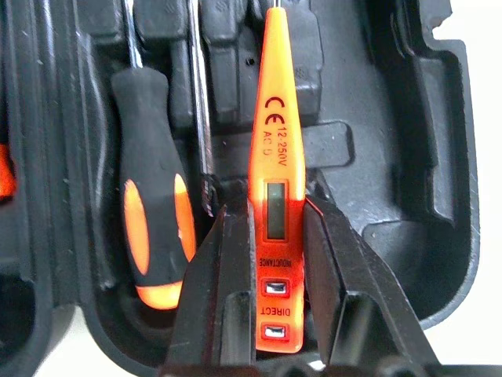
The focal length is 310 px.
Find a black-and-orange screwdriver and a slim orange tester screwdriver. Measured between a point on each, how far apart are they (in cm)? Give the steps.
Black-and-orange screwdriver: at (153, 236), depth ≈ 10.0 cm
Slim orange tester screwdriver: at (275, 156), depth ≈ 9.4 cm
Difference across the image ≈ 4.6 cm
Depth difference = 10.0 − 9.4 = 0.6 cm
Distance = √(difference across the image² + depth difference²) = √(4.6² + 0.6²) = 4.6 cm
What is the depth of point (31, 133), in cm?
9.8
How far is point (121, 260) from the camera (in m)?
0.106
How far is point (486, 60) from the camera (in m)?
0.141
